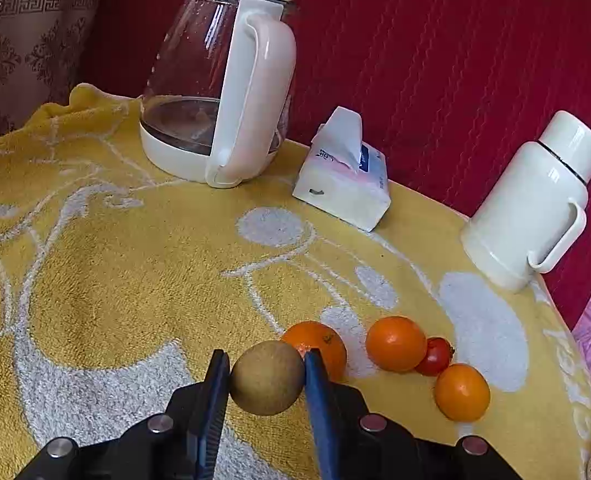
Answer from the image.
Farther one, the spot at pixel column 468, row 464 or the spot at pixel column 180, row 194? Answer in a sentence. Between the spot at pixel column 468, row 464 and the spot at pixel column 180, row 194, the object deeper in the scene is the spot at pixel column 180, row 194.
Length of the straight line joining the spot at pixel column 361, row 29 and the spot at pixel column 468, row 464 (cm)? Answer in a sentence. Going straight from the spot at pixel column 361, row 29 to the spot at pixel column 468, row 464 covers 79.1 cm.
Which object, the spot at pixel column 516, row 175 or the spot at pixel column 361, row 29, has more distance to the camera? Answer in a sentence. Between the spot at pixel column 516, row 175 and the spot at pixel column 361, row 29, the one lying at greater depth is the spot at pixel column 361, row 29.
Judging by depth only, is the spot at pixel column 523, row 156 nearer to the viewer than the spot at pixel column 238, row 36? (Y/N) N
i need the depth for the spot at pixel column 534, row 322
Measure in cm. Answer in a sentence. From the lens, the spot at pixel column 534, row 322 is about 35.0 cm away.
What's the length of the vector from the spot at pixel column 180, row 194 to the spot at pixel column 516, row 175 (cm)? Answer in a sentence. The segment joining the spot at pixel column 180, row 194 and the spot at pixel column 516, row 175 has a length of 38.9 cm.
